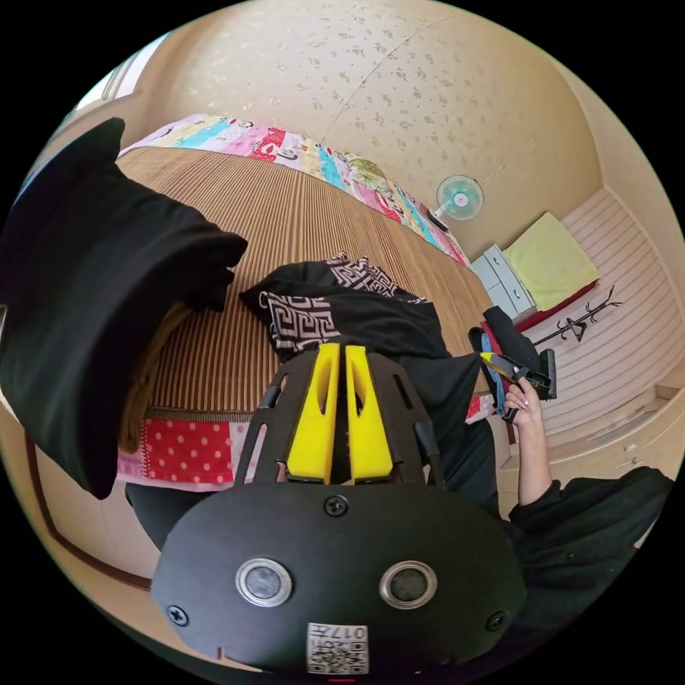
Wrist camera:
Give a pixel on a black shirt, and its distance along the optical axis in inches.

(371, 314), 17 inches

